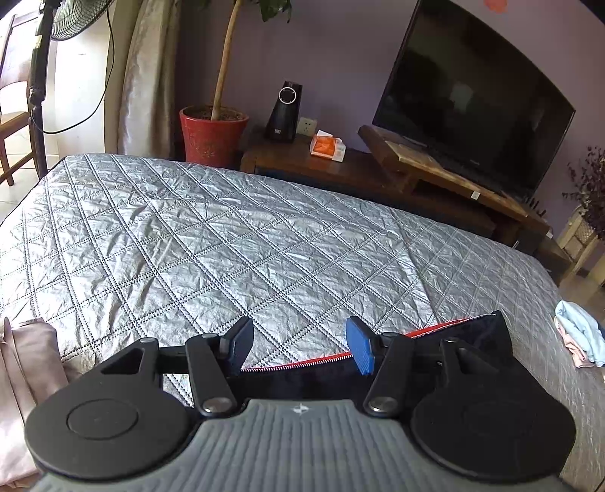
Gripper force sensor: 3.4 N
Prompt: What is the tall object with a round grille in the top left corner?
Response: An electric fan.

Prompt: Compute the depth of the silver quilted bedspread seen at column 211, row 235 in camera coordinates.
Response: about 0.325 meters

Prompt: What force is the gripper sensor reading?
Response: The gripper force sensor reads 3.4 N.

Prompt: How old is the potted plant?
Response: Can't tell from the photo.

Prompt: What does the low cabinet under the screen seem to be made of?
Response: Brown wood.

